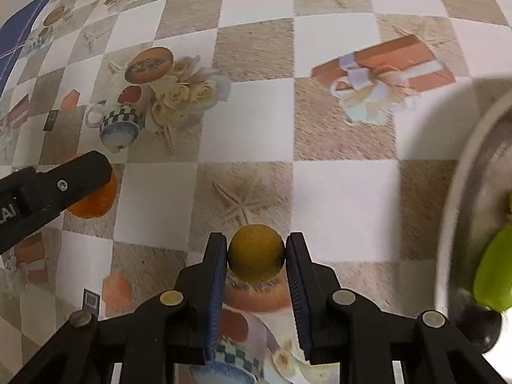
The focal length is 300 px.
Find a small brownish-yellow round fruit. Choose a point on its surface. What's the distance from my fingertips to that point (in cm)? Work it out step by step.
Where the fingertips would meet: at (255, 247), depth ≈ 12.9 cm
Small brownish-yellow round fruit: at (255, 255), depth ≈ 12.0 cm
Forward = object depth − fingertip depth = 12.0 − 12.9 = -0.9 cm
Right of the fingertips ≈ 0.0 cm
Down from the fingertips ≈ 0.1 cm
Total distance = √(forward² + right² + down²) = √((-0.9)² + 0.0² + 0.1²) = 0.9 cm
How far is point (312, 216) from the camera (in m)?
0.176
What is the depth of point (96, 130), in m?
0.248
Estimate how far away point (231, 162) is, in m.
0.201
